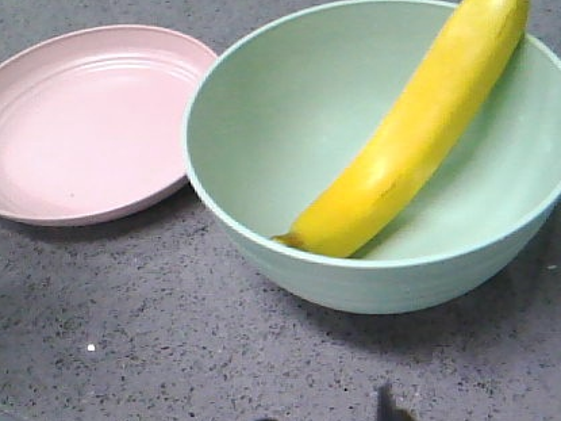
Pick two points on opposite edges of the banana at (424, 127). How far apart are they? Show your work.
True span ≈ 3.9 cm
Edges: (395, 104), (450, 148)
Apparent span = √((450 - 395)² + (148 - 104)²) = 70 px
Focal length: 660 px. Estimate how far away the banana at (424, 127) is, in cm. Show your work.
Distance from the camera = focal length · true span / apparent span = 660 · 3.9 / 70 = 36.8 cm
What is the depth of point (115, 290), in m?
0.397
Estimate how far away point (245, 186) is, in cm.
37.7
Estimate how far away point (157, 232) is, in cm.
42.2
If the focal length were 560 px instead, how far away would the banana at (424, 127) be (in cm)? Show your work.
Distance from the camera = focal length · true span / apparent span = 560 · 3.9 / 70 = 31.2 cm
